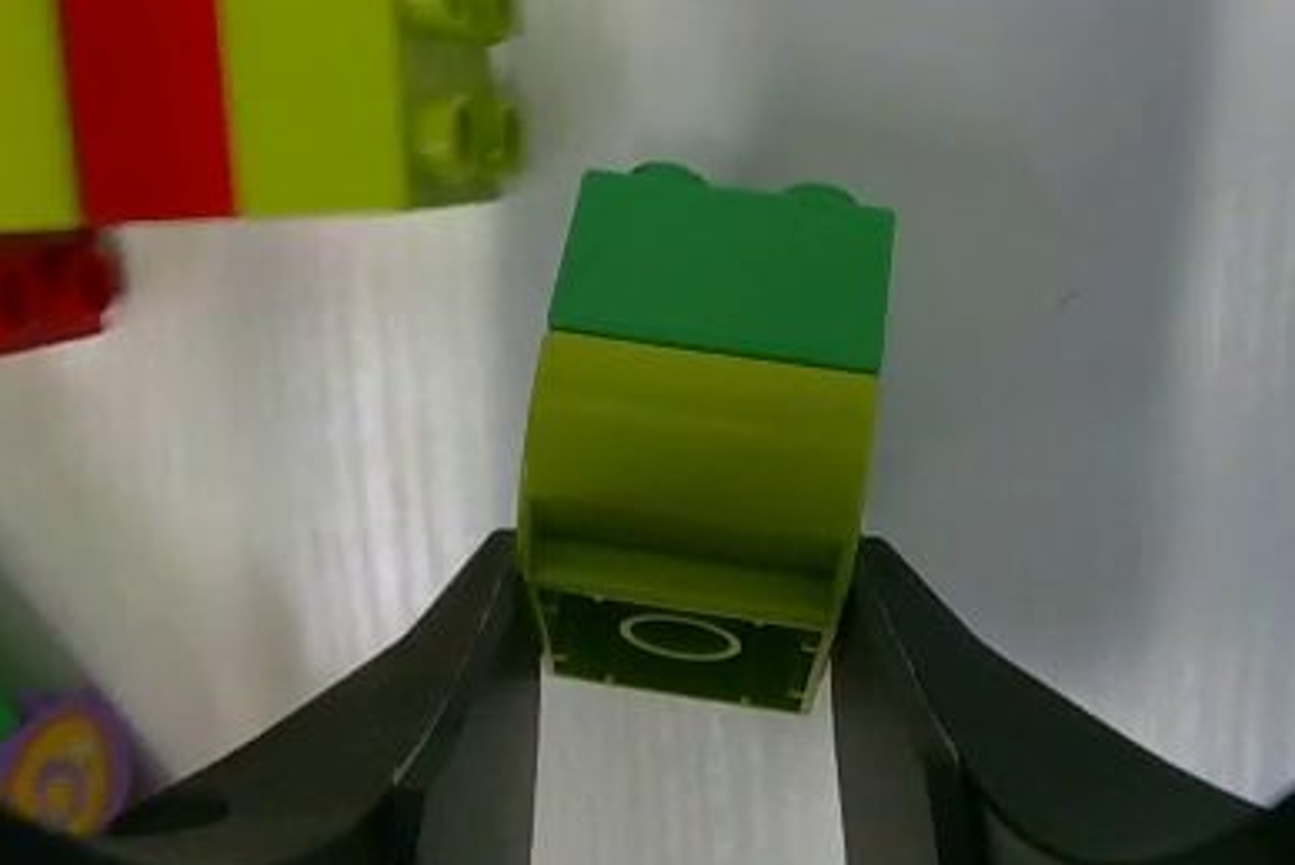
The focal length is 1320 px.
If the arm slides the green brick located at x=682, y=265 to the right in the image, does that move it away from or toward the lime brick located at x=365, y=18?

away from

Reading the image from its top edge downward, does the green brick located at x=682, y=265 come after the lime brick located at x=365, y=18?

yes

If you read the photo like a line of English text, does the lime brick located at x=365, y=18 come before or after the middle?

before

